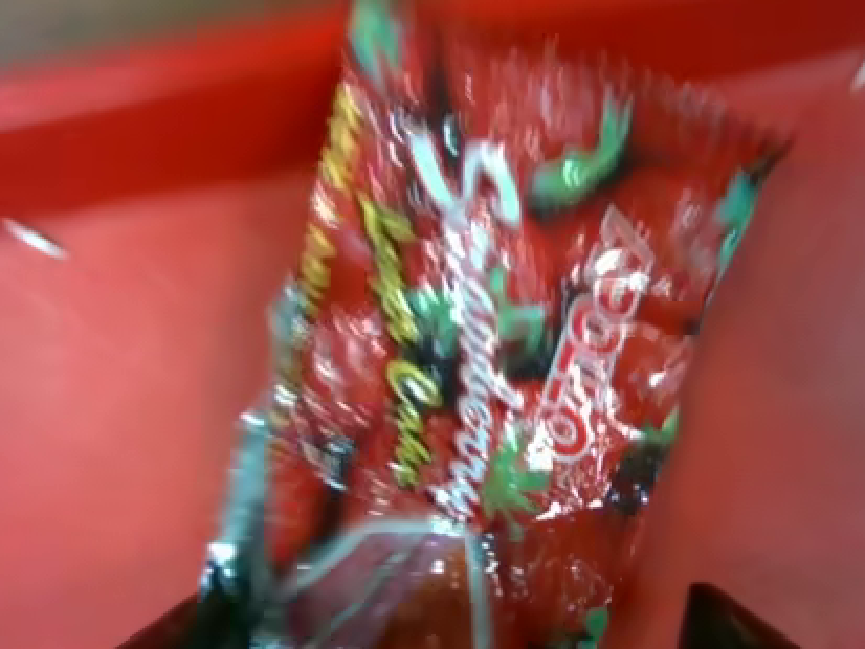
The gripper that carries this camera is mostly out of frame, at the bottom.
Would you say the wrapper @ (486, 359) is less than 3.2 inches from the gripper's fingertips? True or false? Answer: True
